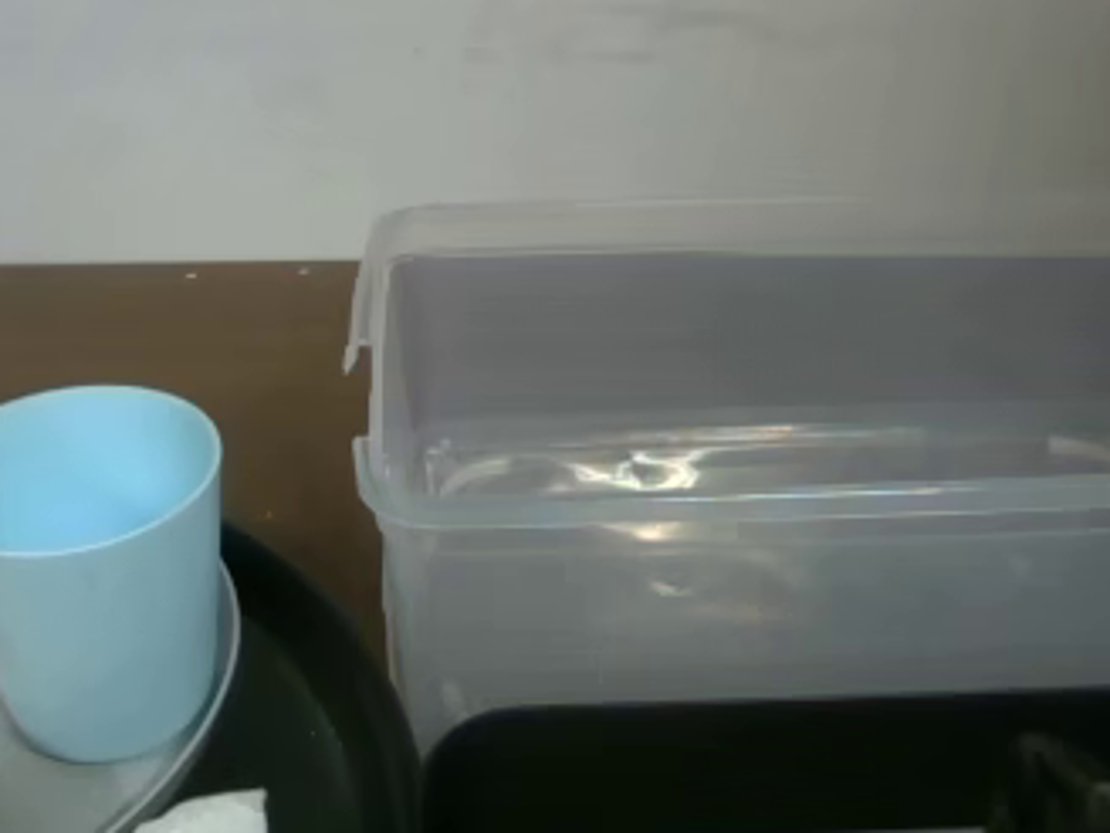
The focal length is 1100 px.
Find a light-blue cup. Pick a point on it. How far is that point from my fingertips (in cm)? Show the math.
Where the fingertips would meet: pixel (454, 787), depth ≈ 9.5 cm
Light-blue cup: pixel (65, 489), depth ≈ 32.0 cm
Ahead = object depth − fingertip depth = 32.0 − 9.5 = 22.5 cm
Right of the fingertips ≈ -11.3 cm
Down from the fingertips ≈ -0.4 cm
Total distance = √(ahead² + right² + down²) = √(22.5² + (-11.3)² + (-0.4)²) = 25.2 cm
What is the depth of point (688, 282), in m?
0.415
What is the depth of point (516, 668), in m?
0.280
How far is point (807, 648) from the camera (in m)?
0.276
